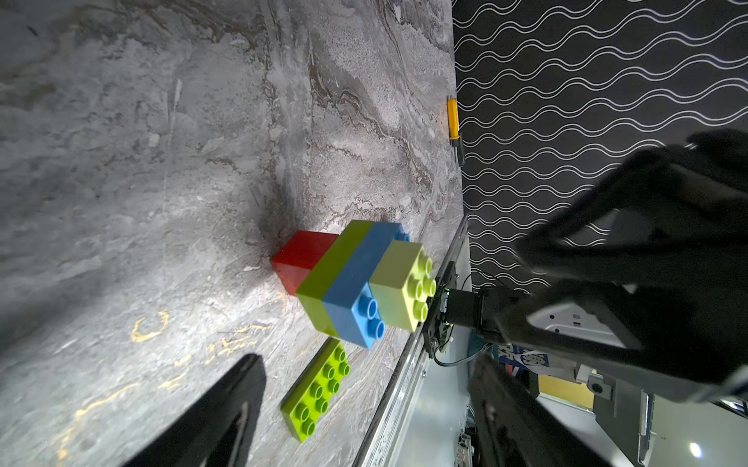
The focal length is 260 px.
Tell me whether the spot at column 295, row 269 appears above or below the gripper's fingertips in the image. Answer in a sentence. The spot at column 295, row 269 appears above the gripper's fingertips in the image.
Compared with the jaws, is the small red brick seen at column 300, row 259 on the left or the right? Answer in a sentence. With respect to the fingers, the small red brick seen at column 300, row 259 is located on the left.
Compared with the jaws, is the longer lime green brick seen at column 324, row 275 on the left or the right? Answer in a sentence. With respect to the fingers, the longer lime green brick seen at column 324, row 275 is located on the left.
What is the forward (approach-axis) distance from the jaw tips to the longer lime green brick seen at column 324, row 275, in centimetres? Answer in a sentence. The along-axis distance from the fingertips to the longer lime green brick seen at column 324, row 275 works out to 5.5 centimetres.
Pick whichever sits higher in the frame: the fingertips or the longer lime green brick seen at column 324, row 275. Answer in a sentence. The longer lime green brick seen at column 324, row 275 is higher in the frame.
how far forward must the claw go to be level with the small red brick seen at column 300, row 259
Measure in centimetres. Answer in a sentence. Depth-wise, along the approach, the small red brick seen at column 300, row 259 lies in front of the fingers by 7.6 centimetres.
